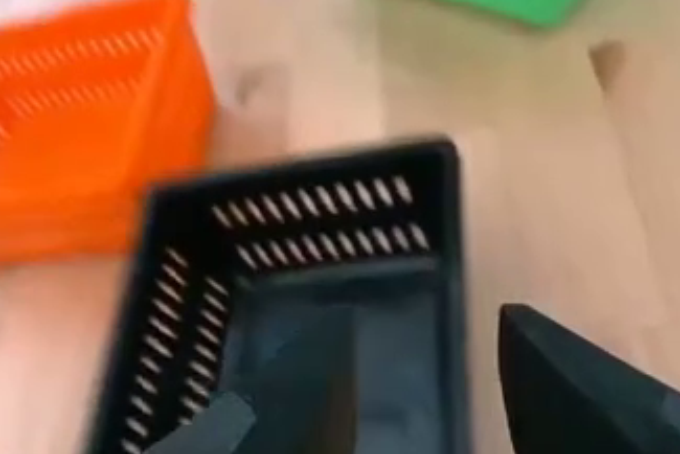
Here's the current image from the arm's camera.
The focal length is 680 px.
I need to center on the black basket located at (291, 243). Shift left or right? Left, no doubt.
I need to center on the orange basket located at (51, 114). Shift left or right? Left, no doubt.
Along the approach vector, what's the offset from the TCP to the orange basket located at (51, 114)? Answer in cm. 28 centimeters.
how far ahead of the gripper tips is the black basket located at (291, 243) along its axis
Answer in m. About 0.14 meters.
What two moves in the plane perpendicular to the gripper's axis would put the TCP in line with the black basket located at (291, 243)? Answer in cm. Shift 4 centimeters to the left and 4 centimeters down.
